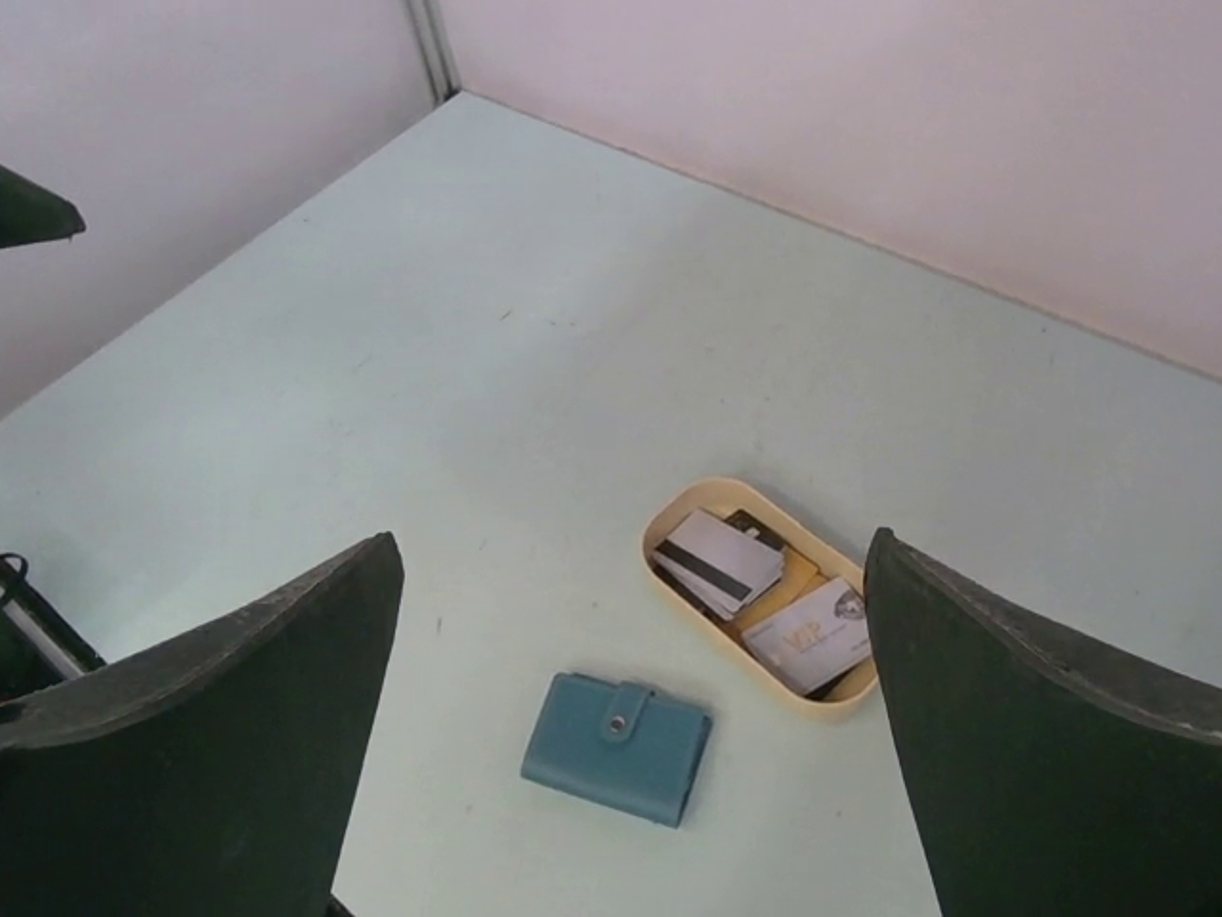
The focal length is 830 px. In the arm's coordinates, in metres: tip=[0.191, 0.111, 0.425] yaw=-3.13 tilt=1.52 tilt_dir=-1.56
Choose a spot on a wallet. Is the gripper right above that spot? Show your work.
Wallet: pixel (617, 747)
Going straight down, the gripper lands at: (692, 898)
Offset right in the image ≈ -0.043 m
Offset up in the image ≈ 0.084 m
Image right, in the arm's axes = (cos(yaw), sin(yaw)) = (cos(-3.13), sin(-3.13)) = (-1.000, -0.012)
Image up, in the arm's axes = (-sin(yaw), cos(yaw)) = (0.012, -1.000)
Move = offset right × image right + offset up × image up = -0.043 × (-1.000, -0.012) + 0.084 × (0.012, -1.000) = (0.044, -0.083) m
Target = tip + move = (0.191, 0.111) + (0.044, -0.083) = (0.235, 0.028) m
Distance to move = √(0.044² + (-0.083)²) = 0.094 m
Lined up (within 0.02 m)? 0.094 ≥ 0.02, so no
